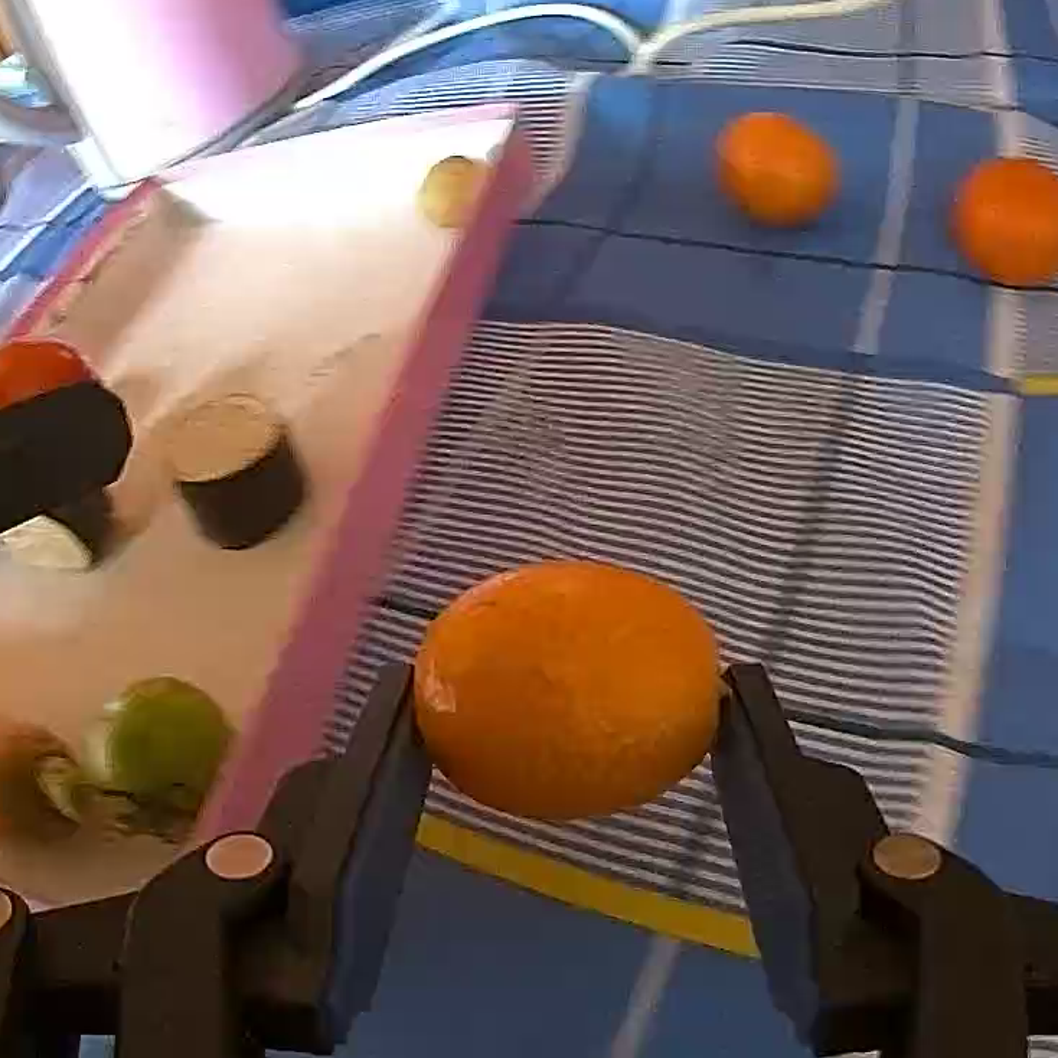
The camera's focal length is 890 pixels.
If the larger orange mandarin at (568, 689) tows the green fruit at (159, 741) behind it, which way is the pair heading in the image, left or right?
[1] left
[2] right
2
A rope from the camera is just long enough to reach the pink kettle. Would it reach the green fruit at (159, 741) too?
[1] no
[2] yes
2
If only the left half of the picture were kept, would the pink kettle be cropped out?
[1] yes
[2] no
2
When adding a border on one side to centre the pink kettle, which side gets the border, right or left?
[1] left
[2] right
1
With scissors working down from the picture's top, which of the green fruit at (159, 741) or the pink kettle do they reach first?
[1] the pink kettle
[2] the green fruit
1
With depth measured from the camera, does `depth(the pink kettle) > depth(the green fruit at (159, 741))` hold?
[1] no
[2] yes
2
